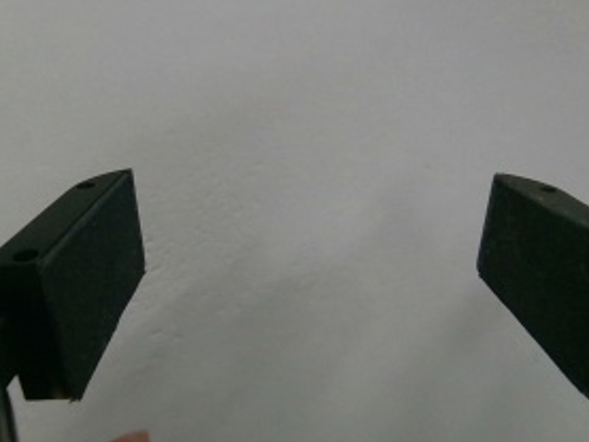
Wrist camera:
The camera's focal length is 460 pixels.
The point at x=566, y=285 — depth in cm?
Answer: 8.2 centimetres.
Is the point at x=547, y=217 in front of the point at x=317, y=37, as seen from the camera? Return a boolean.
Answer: True
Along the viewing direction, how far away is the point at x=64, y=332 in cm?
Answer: 7.1 centimetres.
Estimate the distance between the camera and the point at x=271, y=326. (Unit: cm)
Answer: 12.3 centimetres.
